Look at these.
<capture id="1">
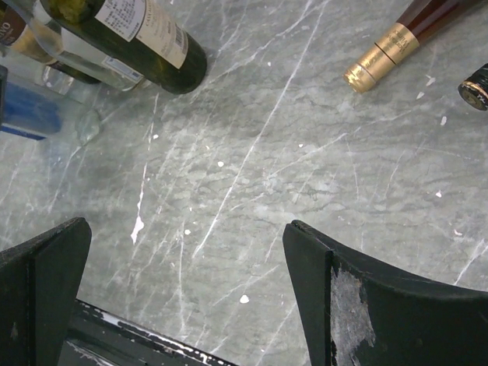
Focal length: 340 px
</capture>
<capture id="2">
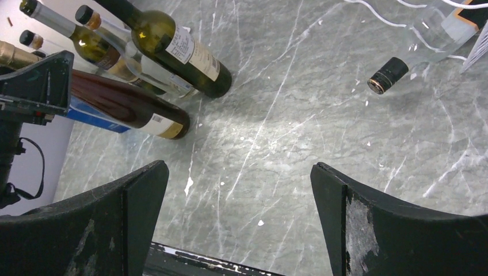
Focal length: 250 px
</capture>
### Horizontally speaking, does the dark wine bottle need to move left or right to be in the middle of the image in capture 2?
Right

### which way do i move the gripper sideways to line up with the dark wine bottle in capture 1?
Left

